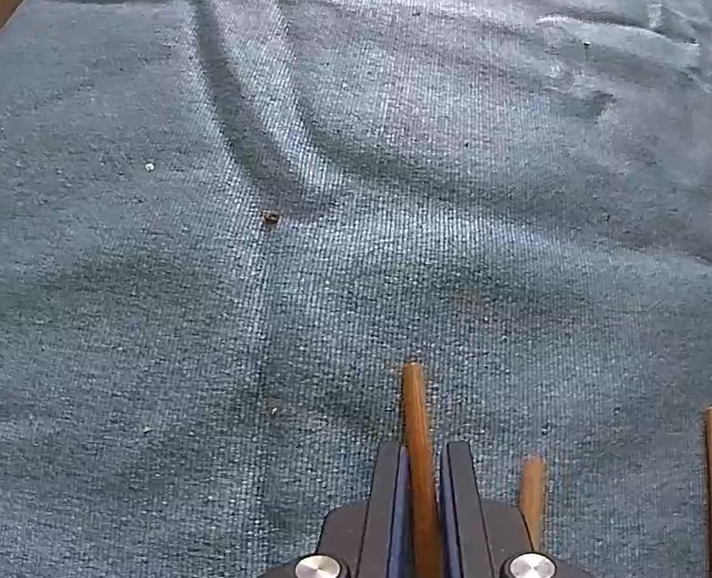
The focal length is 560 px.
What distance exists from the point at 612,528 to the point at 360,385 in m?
0.07

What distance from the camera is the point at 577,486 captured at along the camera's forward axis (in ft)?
0.42

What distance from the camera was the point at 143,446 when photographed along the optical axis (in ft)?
0.40

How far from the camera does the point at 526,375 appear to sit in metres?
0.14

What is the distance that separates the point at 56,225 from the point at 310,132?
8.1 centimetres

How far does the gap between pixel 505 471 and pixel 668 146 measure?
0.452 ft

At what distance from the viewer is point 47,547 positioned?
0.359 feet

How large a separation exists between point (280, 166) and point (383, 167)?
0.099 ft

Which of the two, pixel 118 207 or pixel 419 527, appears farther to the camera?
pixel 118 207

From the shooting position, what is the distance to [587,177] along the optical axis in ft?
0.56

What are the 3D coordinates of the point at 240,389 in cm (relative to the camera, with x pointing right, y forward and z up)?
(-2.8, 13.1, -2.4)

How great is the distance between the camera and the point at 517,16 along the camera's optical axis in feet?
0.67

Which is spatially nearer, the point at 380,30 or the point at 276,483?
the point at 276,483

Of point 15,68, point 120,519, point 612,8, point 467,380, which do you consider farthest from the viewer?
point 612,8

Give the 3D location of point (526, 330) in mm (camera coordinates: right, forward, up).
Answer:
(45, 144, -11)

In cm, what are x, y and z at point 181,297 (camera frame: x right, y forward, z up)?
(-4.5, 14.0, -0.2)

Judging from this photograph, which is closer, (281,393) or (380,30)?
(281,393)

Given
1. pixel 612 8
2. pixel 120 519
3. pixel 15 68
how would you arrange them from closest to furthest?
pixel 120 519
pixel 15 68
pixel 612 8

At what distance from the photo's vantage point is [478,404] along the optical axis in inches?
5.29

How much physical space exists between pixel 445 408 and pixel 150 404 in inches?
2.84

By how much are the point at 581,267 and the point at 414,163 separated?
5.8 centimetres

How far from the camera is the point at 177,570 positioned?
11.1cm

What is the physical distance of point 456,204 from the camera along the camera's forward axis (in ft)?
0.52
